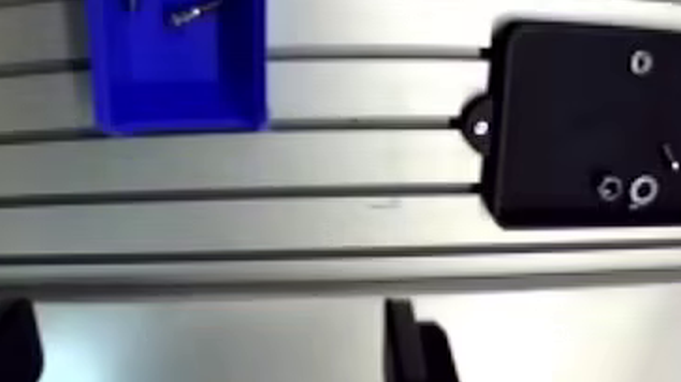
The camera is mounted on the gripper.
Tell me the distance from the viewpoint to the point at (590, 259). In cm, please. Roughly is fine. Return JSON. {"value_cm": 55}
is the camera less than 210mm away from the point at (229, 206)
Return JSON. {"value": false}
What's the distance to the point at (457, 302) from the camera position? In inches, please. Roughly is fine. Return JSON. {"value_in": 21}
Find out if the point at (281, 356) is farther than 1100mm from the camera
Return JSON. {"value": false}
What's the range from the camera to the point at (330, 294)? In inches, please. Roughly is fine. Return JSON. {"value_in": 21}
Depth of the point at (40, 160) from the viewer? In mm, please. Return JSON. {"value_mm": 486}
